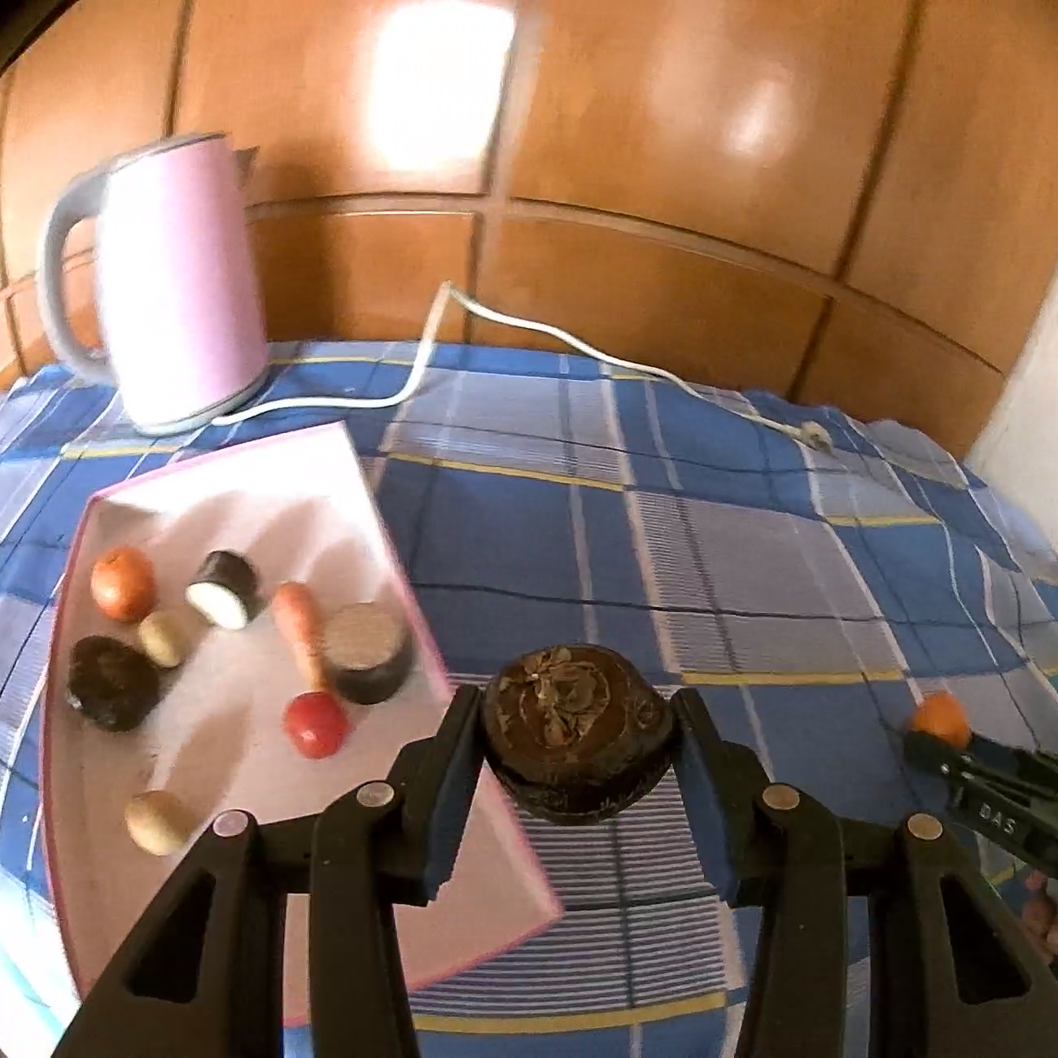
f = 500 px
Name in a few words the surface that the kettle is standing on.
A blue checked tablecloth
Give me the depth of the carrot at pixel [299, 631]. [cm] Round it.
19
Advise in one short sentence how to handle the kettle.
Hold it by its grey handle and keep it upright.
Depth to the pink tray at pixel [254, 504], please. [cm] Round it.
26
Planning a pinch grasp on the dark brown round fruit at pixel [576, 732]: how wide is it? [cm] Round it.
4
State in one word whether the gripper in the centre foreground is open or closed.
Open
